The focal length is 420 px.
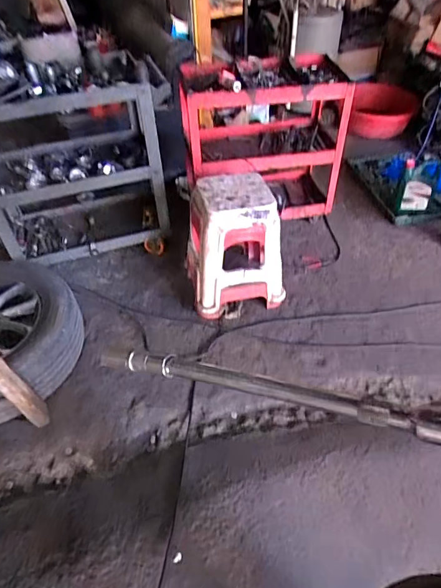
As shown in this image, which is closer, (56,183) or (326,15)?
(56,183)

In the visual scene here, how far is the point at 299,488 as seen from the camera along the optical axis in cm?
135.8

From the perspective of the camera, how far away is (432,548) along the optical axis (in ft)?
3.978

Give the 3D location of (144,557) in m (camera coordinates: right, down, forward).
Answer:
(-0.219, 0.757, 1.212)

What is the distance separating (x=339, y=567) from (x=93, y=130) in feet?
6.399

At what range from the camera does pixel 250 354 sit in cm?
181.0

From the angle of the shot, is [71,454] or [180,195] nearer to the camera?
[71,454]

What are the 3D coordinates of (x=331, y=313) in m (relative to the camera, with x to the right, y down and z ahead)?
(0.515, 0.090, 1.952)

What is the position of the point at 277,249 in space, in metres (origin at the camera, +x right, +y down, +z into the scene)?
(0.254, -0.198, 1.879)

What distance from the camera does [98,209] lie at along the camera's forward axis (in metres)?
2.278

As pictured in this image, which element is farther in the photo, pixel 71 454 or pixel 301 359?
pixel 301 359

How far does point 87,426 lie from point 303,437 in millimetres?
803

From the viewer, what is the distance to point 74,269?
2046 millimetres

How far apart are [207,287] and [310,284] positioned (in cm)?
56.1

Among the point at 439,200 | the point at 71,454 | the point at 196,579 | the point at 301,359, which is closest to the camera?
the point at 196,579

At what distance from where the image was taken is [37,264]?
198.0cm

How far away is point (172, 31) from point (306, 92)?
0.967m

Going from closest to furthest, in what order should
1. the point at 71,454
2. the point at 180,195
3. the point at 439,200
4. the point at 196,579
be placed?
1. the point at 196,579
2. the point at 71,454
3. the point at 439,200
4. the point at 180,195

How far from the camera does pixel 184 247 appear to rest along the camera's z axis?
217.3 cm

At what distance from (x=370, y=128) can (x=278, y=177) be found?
67.2 cm

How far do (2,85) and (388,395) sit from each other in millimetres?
1868

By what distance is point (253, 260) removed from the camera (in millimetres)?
2293

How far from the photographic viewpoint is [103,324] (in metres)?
1.899
